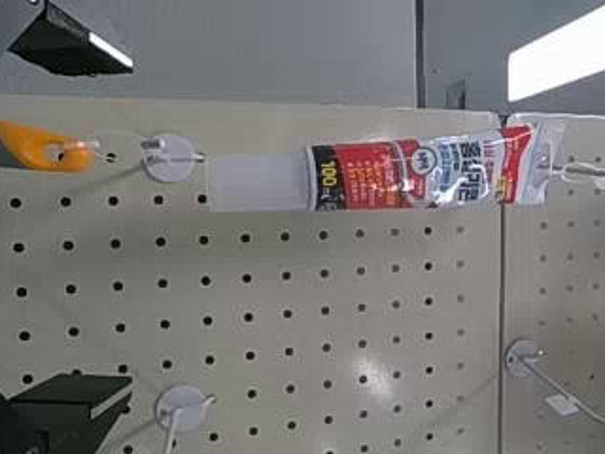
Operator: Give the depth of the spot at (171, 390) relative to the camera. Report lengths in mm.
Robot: 295
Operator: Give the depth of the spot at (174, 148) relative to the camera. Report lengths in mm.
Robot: 283
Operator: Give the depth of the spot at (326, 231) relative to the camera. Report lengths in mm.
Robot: 312
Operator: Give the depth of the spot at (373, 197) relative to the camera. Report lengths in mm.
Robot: 192
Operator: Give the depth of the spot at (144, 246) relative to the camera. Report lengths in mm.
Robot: 290
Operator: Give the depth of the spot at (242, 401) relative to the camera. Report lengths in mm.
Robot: 305
